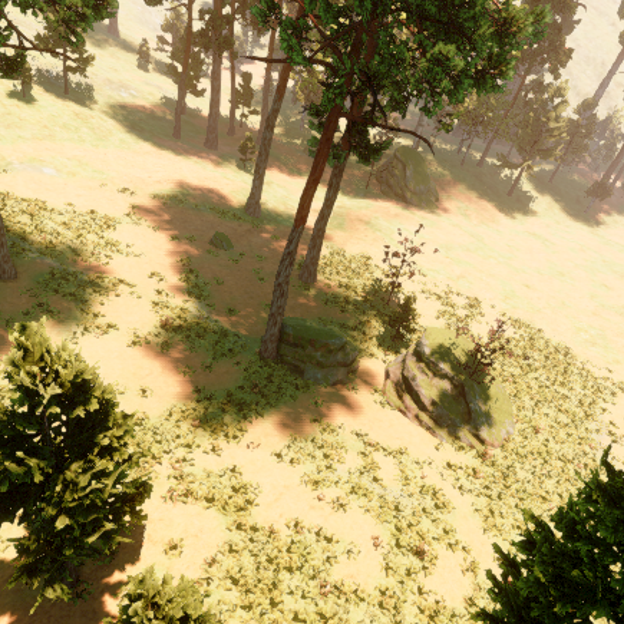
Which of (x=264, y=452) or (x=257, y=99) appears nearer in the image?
(x=264, y=452)

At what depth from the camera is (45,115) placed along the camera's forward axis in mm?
40549

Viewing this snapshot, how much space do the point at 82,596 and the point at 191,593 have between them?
666 cm

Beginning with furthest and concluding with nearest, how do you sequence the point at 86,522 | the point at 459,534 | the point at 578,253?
the point at 578,253 → the point at 459,534 → the point at 86,522

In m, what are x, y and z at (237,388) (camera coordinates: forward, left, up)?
(22.93, 3.70, -3.92)

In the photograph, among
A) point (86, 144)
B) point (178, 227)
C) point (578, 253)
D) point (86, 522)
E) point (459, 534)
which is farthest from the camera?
point (578, 253)

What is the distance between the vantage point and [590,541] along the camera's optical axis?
7.52m

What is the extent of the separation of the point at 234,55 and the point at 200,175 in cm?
1316

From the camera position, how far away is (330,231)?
4275 cm

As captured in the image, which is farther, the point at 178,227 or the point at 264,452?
the point at 178,227

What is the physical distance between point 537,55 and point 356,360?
162ft

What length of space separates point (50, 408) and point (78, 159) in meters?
33.9

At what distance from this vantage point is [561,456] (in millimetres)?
24394

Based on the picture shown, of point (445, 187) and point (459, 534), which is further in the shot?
point (445, 187)

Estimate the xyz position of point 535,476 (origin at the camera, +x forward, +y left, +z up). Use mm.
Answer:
(22803, -11690, -8650)

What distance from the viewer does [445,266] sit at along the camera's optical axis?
41868 millimetres

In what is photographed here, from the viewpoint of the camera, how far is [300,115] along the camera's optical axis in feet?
229

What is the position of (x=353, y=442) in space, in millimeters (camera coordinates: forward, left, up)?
(21859, -2068, -6453)

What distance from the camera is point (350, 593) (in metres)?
14.9

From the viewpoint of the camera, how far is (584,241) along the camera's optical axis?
57719mm

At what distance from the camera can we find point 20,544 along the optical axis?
1052cm

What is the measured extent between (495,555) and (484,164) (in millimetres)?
60840

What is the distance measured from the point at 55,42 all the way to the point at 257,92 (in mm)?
37778
